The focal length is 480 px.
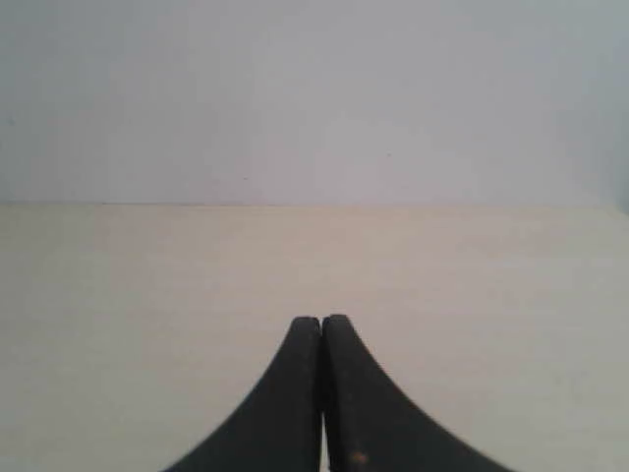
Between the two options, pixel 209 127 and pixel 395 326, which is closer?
pixel 395 326

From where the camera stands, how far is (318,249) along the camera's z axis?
0.581m

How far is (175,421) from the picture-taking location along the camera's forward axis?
1.157ft

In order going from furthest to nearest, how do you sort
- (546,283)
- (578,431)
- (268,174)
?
(268,174) > (546,283) > (578,431)

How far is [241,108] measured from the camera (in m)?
0.630

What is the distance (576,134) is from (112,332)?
1.931ft

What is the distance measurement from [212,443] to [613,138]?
697 millimetres

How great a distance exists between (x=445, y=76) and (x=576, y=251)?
0.857ft

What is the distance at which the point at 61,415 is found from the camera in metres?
0.359

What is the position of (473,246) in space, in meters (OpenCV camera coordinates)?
(0.194, 0.036, 0.588)

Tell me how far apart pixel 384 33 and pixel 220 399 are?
1.440 feet

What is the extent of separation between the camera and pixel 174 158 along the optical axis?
670 millimetres

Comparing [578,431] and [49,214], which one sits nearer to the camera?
[578,431]

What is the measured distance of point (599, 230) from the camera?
2.064 ft

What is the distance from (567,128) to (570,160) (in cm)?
4.7

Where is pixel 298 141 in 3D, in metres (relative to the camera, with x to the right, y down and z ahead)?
(-0.020, -0.101, 0.647)

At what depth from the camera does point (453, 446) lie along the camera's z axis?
6.6cm

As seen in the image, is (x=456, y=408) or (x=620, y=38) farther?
(x=620, y=38)

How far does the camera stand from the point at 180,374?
1.298 feet

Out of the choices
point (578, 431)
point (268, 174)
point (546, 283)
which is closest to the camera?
point (578, 431)

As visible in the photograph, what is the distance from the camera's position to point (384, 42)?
22.89 inches

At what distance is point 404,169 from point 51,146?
1.585 feet

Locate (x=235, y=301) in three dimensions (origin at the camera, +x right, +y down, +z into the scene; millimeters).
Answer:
(-78, 85, 486)
